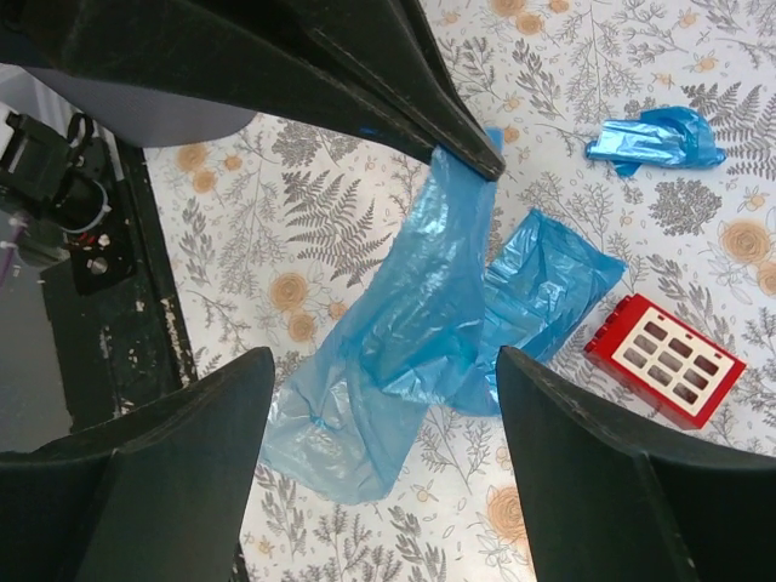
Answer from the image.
**Question:** In image terms, is the red toy block left of the end effector?
**Answer:** no

**Question:** The small blue scrap at (x=669, y=136), relative to the gripper: left side or right side? Reply in plain English.
**Answer:** To bring the tool in line with the small blue scrap at (x=669, y=136), nudge it right.

**Question:** From the tips of the fingers, how far is it to the trash bag at (x=392, y=388), in inches? Reply in plain English.
**Answer:** The trash bag at (x=392, y=388) lies roughly 0.5 inches from the fingertips.

**Question:** What's the depth of the red toy block in this frame, in inches? Reply in plain English.
**Answer:** The red toy block is at a depth of 15.0 inches.

**Question:** The small blue scrap at (x=669, y=136): still ahead of the fingertips after they advance 7 inches in the direction they face?
**Answer:** yes

